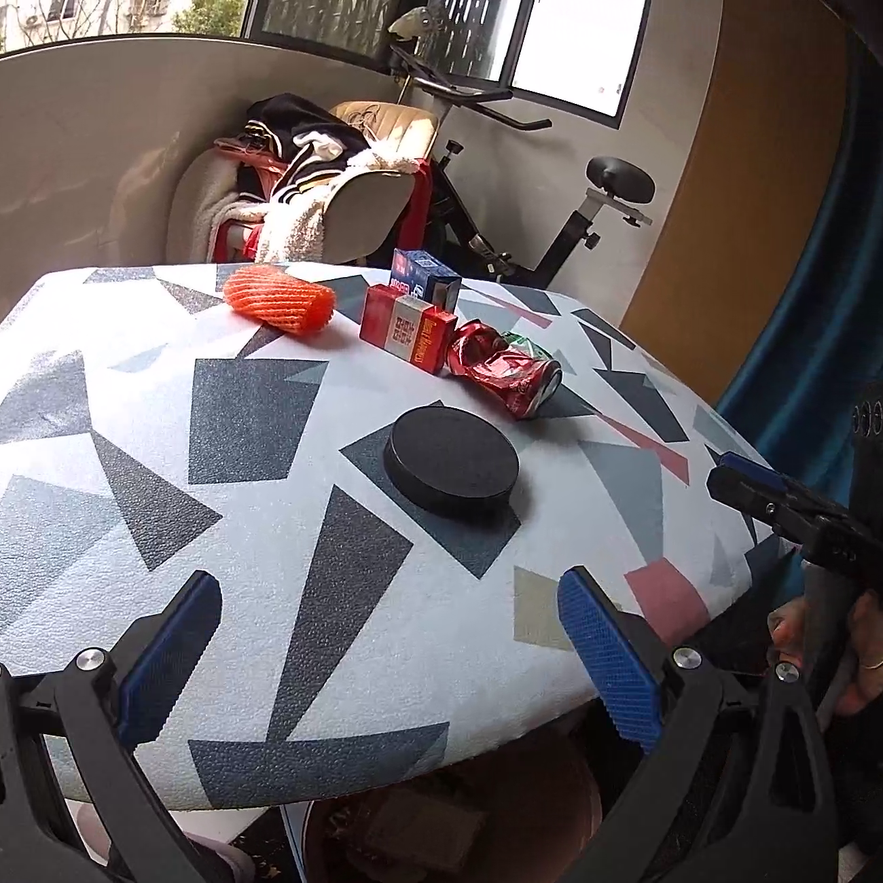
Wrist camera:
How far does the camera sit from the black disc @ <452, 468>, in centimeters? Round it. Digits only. 27
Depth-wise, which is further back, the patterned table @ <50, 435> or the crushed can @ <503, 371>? crushed can
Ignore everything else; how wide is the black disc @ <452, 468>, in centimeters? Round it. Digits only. 9
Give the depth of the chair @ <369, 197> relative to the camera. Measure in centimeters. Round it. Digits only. 84
